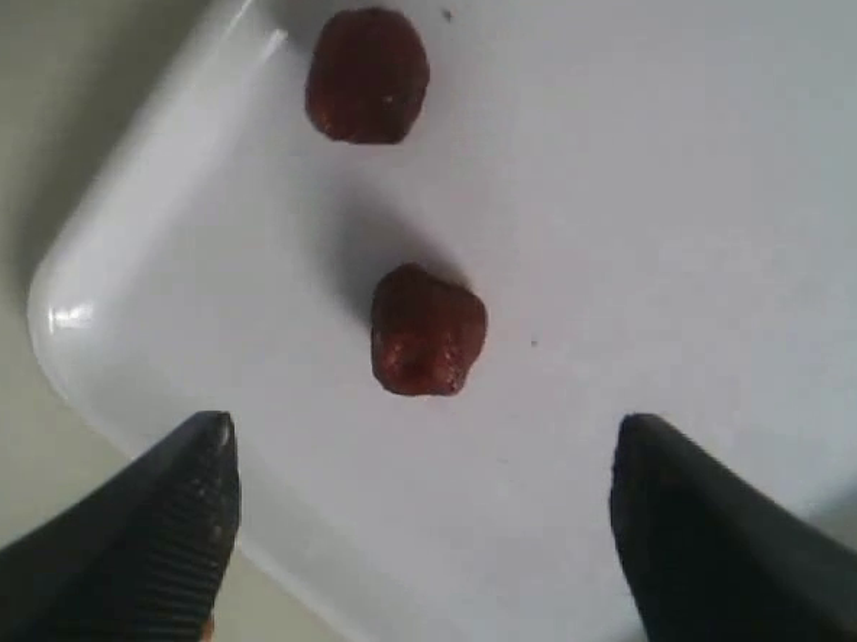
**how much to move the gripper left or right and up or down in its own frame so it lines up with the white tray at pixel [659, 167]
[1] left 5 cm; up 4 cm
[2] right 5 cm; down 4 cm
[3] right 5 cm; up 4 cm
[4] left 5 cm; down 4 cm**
3

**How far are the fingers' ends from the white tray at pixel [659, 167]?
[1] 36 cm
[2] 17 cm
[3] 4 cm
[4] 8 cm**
4

